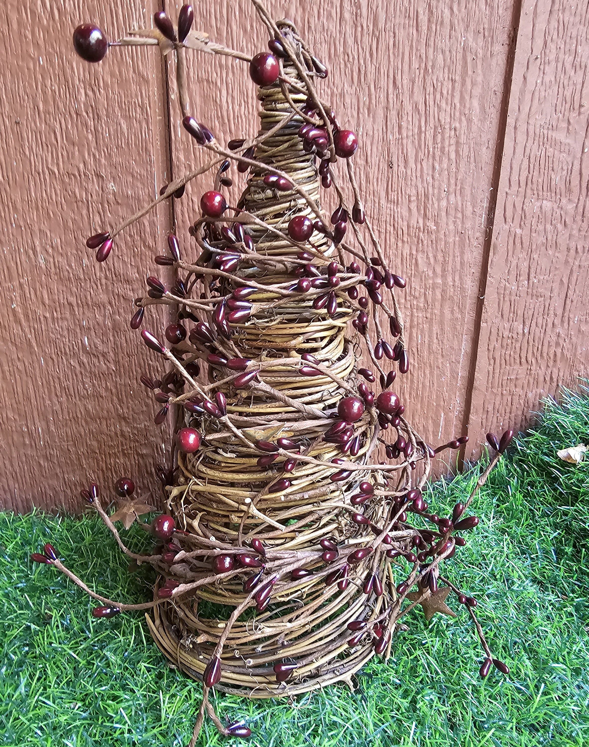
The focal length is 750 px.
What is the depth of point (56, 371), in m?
0.485
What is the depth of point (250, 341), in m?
0.347
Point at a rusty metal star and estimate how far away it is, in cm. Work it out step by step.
Position in the image: (433, 601)
Endpoints: (407, 595), (455, 612)
Size in the image = √((455 − 407)² + (612 − 595)²) = 51 px
Real size ≈ 2.6 cm
Depth = focal length × real size / size in the image = 750 × 2.6 / 51 = 38.2 cm
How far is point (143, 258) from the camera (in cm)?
46.6
